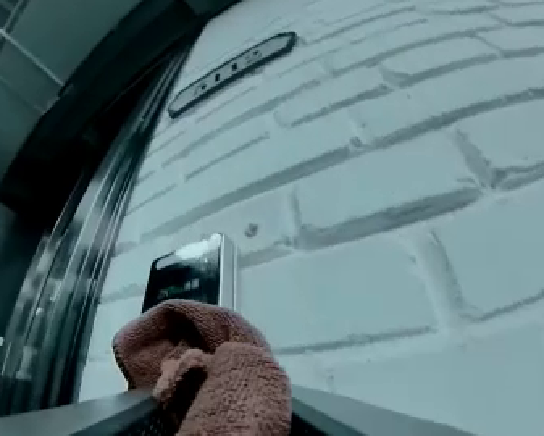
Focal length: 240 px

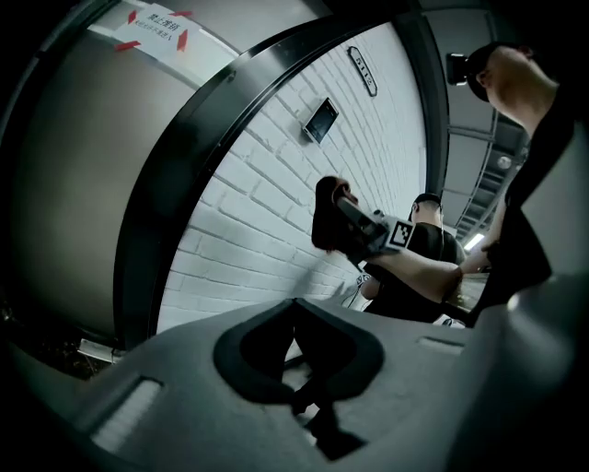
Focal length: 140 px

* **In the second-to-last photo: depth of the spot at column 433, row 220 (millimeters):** 129
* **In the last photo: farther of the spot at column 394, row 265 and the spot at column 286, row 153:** spot at column 286, row 153
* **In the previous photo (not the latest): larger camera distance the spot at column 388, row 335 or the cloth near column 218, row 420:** spot at column 388, row 335
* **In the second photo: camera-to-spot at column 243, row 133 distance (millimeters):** 266
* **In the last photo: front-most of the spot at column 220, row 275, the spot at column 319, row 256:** spot at column 220, row 275
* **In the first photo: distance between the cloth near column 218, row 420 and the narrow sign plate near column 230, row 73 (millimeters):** 468
